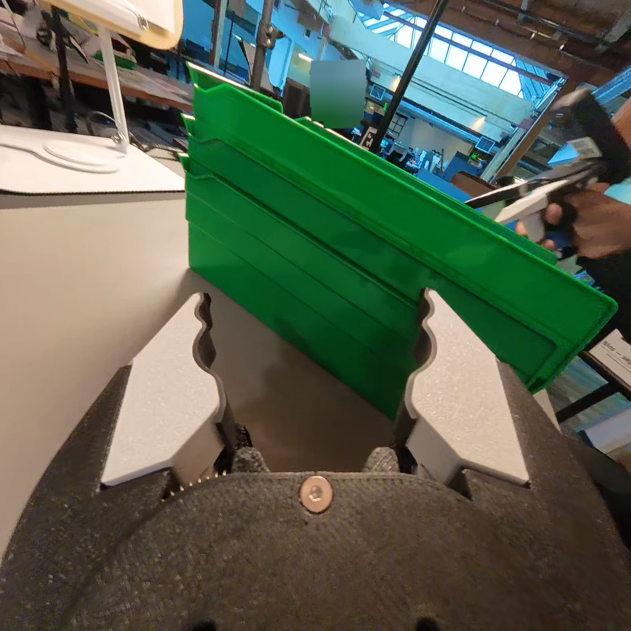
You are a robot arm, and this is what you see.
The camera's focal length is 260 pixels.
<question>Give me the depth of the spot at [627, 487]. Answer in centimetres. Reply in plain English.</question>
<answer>From the viewpoint of this photo, the spot at [627, 487] is 40.1 cm away.</answer>
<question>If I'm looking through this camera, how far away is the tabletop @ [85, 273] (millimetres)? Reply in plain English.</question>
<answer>The z-distance from the camera to the tabletop @ [85, 273] is 213 mm.</answer>
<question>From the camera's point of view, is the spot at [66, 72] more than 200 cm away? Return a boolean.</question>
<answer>false</answer>
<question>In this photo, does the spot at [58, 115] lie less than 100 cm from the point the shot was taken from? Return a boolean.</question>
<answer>false</answer>
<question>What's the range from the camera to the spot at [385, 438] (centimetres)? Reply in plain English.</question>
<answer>The estimated depth of the spot at [385, 438] from the camera is 20.7 cm.</answer>
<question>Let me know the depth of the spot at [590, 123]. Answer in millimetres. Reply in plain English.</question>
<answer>The spot at [590, 123] lies at roughly 310 mm from the camera.</answer>
